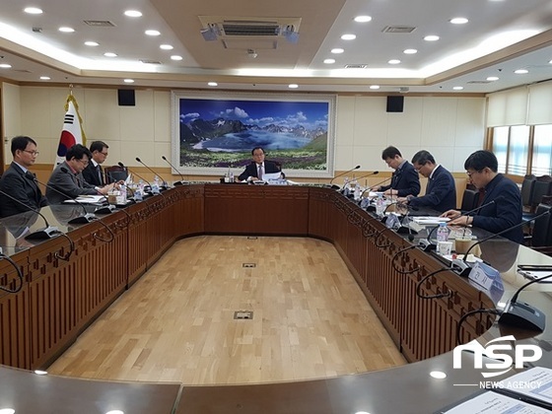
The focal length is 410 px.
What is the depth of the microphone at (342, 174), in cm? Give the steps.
Edge pixels: (330, 185), (360, 165)
Real size across the line of sight ≈ 46.5 cm
Apparent size = √((360 - 330)² + (185 - 165)²) = 36 px
Distance from the camera = focal length × real size / apparent size = 410 × 46.5 / 36 = 529.6 cm
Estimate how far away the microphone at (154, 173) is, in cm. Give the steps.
Edge pixels: (137, 157), (167, 188)
Real size across the line of sight ≈ 55.0 cm
Apparent size = √((167 - 137)² + (188 - 157)²) = 43 px
Distance from the camera = focal length × real size / apparent size = 410 × 55.0 / 43 = 524.4 cm
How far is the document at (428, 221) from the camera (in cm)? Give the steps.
Edge pixels: (413, 220), (449, 220)
Real size across the line of sight ≈ 30.1 cm
Apparent size = 449 - 413 = 36 px
Distance from the camera = focal length × real size / apparent size = 410 × 30.1 / 36 = 342.8 cm
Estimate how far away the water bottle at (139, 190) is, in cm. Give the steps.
Edge pixels: (138, 181), (138, 201)
Real size across the line of sight ≈ 20.7 cm
Apparent size = 201 - 181 = 20 px
Distance from the camera = focal length × real size / apparent size = 410 × 20.7 / 20 = 424.4 cm
